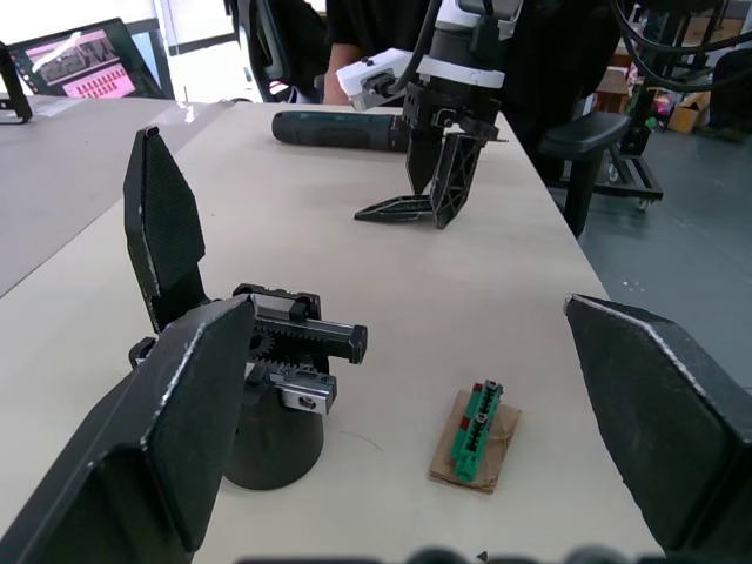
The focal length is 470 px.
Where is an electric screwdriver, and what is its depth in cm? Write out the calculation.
Position in the image: (342, 129)
Opposite edges: (339, 147), (341, 113)
Apparent size = sqrt((341 - 339)^2 + (147 - 113)^2) = 34 px
Actual size: about 3.7 cm
Distance = focal length * actual size / apparent size = 470 * 3.7 / 34 = 51.1 cm
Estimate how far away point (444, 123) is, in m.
0.34
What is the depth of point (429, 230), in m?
0.38
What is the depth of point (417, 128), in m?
0.35
